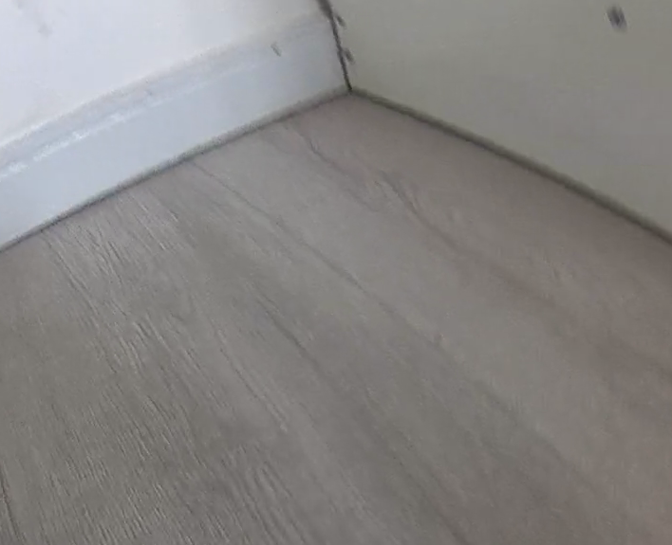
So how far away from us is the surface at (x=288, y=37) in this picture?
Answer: About 55.4 centimetres.
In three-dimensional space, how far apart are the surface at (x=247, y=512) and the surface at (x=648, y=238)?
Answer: Looks like 25.8 centimetres.
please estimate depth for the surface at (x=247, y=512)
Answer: About 25.0 centimetres.
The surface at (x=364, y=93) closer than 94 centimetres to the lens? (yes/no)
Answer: yes
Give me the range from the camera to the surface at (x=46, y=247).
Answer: I'd say 46.5 centimetres.
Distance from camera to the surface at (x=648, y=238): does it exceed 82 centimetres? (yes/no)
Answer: no
